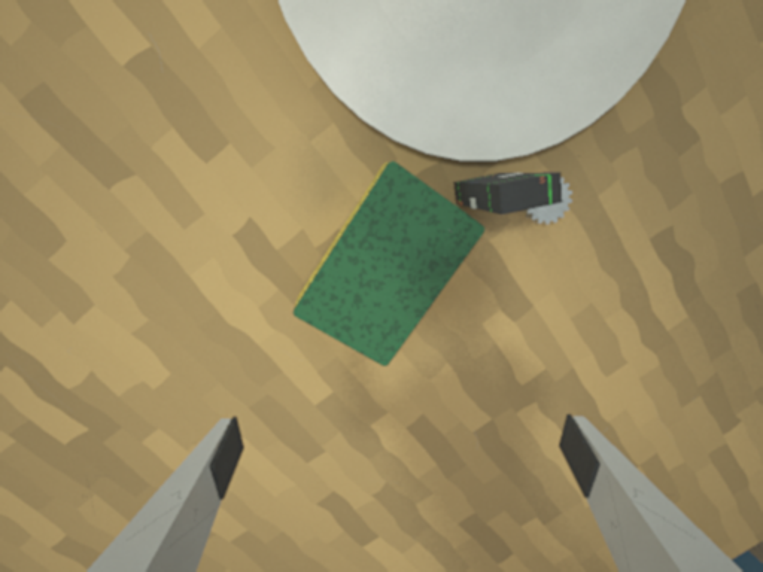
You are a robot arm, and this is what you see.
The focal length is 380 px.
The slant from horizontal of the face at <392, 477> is 0°.
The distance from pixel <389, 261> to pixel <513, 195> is 85 mm.
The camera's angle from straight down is 17°.
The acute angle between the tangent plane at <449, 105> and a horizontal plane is 11°.
